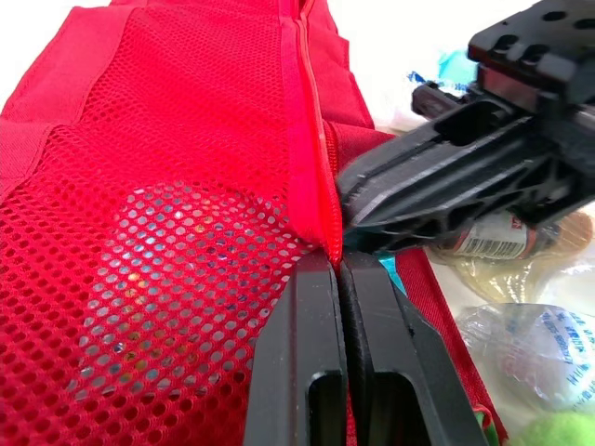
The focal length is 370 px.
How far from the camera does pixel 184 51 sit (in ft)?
0.577

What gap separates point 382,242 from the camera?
9.8 cm

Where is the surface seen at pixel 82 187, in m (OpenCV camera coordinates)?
(-0.072, -0.013, 0.120)

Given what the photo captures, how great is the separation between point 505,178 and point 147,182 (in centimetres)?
10.9

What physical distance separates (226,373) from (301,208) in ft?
0.161

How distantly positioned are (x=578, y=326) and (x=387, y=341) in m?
0.104

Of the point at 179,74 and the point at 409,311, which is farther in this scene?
the point at 179,74

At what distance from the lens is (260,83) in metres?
0.160

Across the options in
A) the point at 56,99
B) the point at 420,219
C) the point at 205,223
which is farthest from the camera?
the point at 56,99

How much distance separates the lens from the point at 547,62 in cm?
8.9

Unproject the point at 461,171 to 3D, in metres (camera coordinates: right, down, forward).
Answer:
(0.042, -0.014, 0.093)

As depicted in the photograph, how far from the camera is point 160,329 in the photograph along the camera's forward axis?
9.3 cm

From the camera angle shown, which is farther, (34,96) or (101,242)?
(34,96)

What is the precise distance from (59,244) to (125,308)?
0.106ft

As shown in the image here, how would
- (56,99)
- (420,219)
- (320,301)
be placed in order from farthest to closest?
(56,99) → (420,219) → (320,301)

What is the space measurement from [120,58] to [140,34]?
19 mm

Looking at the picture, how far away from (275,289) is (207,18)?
0.552 ft

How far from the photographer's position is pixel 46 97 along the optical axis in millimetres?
157

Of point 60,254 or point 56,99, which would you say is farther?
point 56,99

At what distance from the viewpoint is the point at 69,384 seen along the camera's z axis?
84 mm

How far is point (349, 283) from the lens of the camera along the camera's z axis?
7.4 cm

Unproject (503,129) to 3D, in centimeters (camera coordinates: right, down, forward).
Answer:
(5.4, -2.5, 9.5)

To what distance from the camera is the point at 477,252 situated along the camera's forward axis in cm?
14.4
